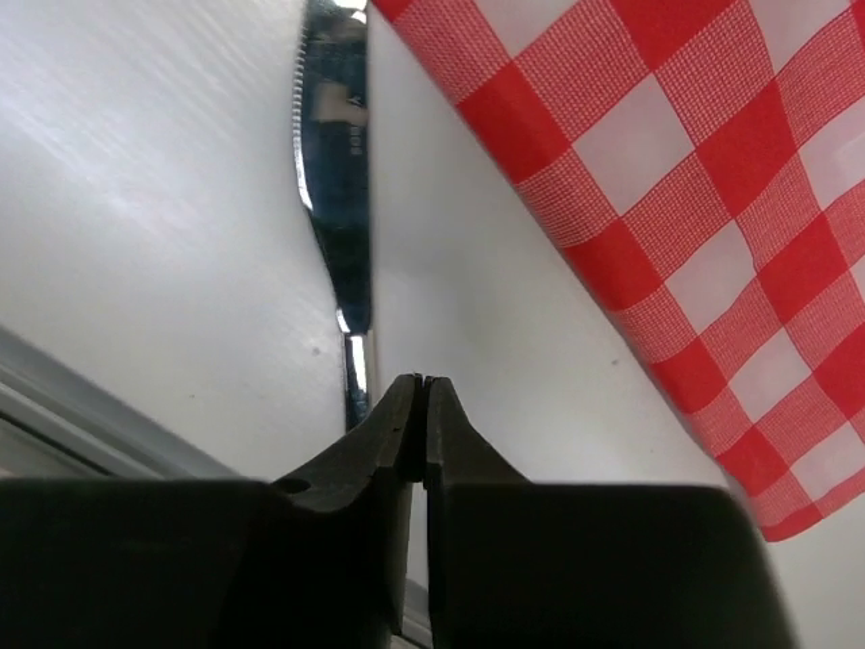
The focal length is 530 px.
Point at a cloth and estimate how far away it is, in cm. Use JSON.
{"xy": [680, 138], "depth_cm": 16.3}
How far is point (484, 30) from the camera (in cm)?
13.8
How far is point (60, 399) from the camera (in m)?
0.18
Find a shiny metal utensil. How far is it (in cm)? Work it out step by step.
Pixel: (329, 111)
Edge pixels: (308, 215), (369, 214)
Size in pixels = sqrt((369 - 308)^2 + (215 - 214)^2) = 61 px
Actual size ≈ 1.9 cm
Depth = focal length * actual size / size in pixels = 530 * 1.9 / 61 = 16.5 cm
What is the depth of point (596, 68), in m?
0.15
